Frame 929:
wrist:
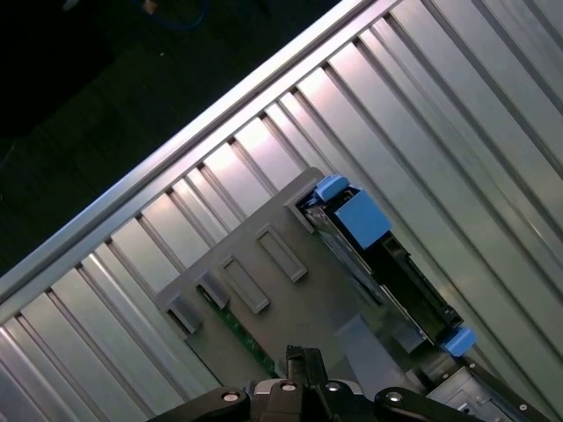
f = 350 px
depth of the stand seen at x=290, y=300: 33 cm
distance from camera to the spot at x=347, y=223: 18 cm
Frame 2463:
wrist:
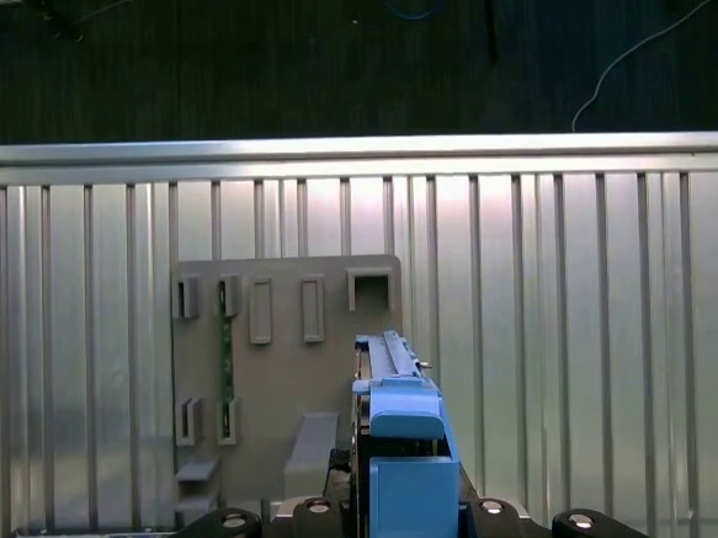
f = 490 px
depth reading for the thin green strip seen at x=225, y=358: 43 cm
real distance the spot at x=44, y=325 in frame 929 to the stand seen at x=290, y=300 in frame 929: 25 cm
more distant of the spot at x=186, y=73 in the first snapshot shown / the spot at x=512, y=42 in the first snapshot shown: The spot at x=186, y=73 in the first snapshot shown
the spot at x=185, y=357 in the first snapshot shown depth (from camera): 34 cm
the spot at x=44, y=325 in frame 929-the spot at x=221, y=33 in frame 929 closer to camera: The spot at x=44, y=325 in frame 929
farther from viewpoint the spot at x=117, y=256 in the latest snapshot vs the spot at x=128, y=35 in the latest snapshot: The spot at x=128, y=35 in the latest snapshot
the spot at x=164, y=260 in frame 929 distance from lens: 34 cm
